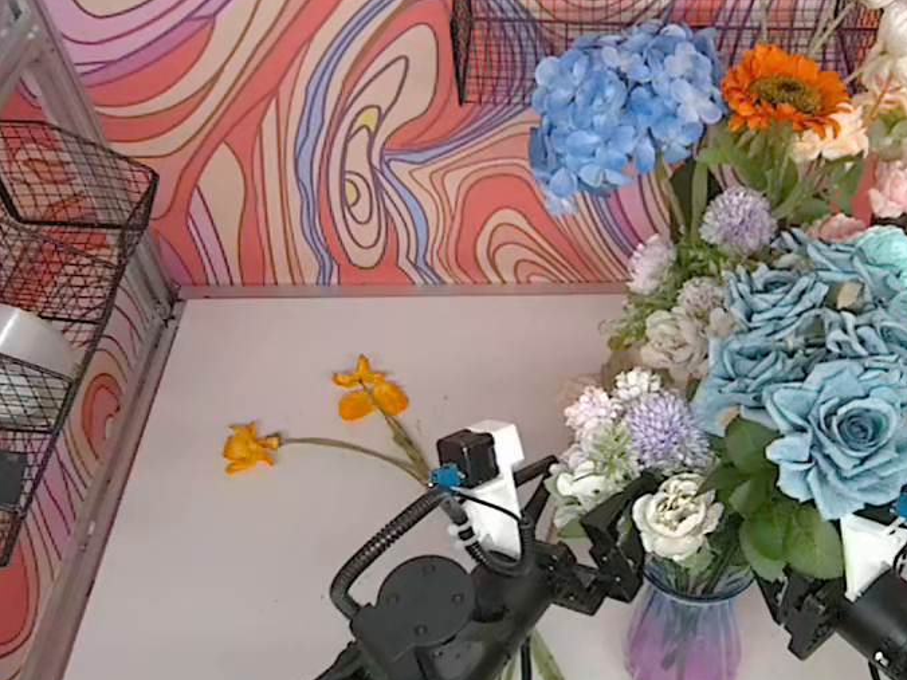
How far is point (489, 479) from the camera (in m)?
0.634
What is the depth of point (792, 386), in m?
0.578
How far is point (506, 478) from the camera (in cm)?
63.7
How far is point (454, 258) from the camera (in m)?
1.251
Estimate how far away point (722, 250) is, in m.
0.814
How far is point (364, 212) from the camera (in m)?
1.192
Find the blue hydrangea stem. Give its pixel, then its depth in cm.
(601, 114), 72.6 cm
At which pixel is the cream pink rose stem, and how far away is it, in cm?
(906, 116), 85.0 cm
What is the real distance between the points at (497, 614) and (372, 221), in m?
0.698
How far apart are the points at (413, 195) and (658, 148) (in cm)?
51.2
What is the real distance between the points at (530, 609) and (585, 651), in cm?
28.7
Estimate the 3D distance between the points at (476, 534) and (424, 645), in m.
0.103
